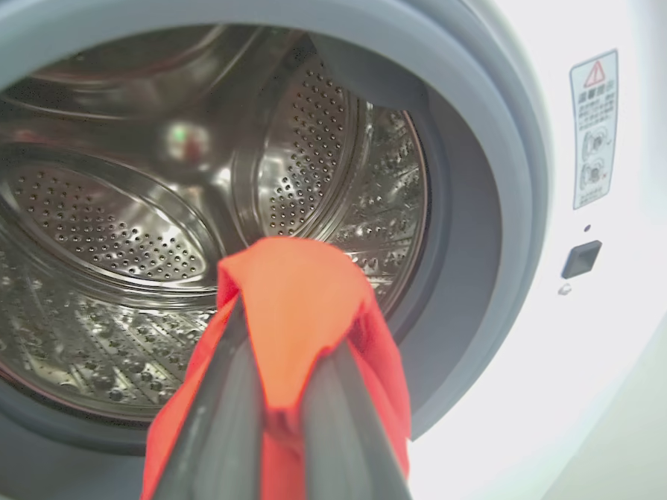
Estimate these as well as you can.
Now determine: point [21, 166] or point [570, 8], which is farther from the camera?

Point [21, 166].

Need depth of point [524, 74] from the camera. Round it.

~6 in.

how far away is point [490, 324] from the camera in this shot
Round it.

~9 in.

